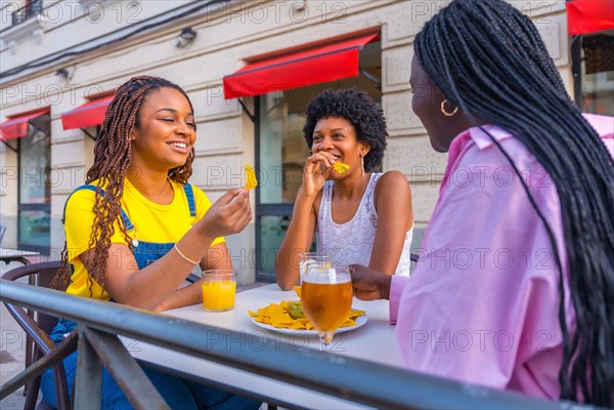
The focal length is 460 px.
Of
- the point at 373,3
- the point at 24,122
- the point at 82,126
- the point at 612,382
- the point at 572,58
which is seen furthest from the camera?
the point at 24,122

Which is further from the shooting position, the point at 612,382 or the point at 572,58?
the point at 572,58

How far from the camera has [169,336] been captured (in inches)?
27.2

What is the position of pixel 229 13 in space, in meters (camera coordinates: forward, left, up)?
(5.59, 0.94, 2.33)

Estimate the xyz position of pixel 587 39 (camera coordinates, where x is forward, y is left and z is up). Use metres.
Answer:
(3.79, -2.32, 1.36)

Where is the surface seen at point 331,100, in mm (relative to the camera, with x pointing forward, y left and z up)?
(2557, -134, 579)

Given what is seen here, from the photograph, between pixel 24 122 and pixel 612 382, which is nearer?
pixel 612 382

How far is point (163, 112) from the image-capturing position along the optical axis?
182 centimetres

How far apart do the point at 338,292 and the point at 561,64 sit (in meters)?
3.45

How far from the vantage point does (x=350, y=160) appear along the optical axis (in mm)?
2430

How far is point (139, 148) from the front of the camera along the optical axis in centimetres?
182

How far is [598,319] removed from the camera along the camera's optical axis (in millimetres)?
672

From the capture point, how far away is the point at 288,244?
7.02 ft

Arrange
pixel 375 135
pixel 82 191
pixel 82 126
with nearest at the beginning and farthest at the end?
pixel 82 191, pixel 375 135, pixel 82 126

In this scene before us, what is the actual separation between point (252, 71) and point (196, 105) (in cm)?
126

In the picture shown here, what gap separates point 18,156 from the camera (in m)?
9.16

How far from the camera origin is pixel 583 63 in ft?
12.5

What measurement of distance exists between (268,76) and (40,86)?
557 centimetres

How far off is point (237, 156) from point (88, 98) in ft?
11.4

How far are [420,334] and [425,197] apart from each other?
3598 mm

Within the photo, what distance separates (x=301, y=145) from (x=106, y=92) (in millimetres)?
3374

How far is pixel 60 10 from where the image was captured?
768cm

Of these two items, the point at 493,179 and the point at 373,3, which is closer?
the point at 493,179
